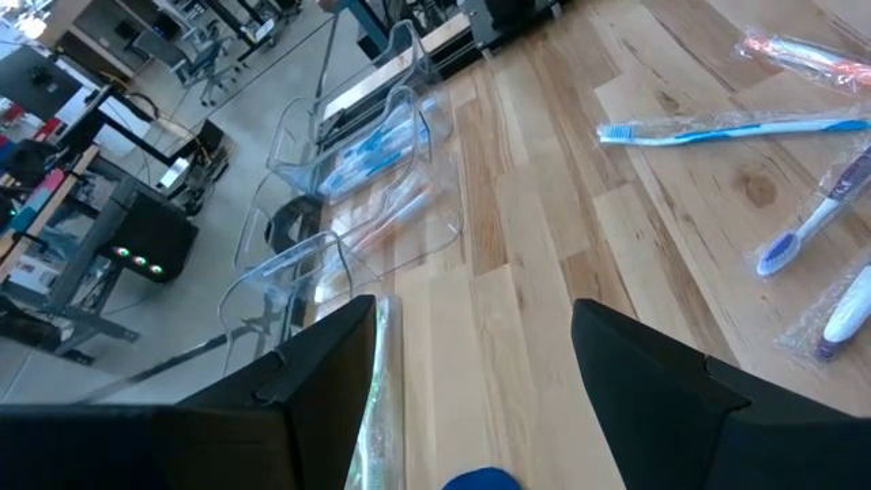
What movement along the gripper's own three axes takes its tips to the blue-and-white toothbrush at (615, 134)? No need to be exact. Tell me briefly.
About 16 centimeters right, 2 centimeters up and 34 centimeters forward.

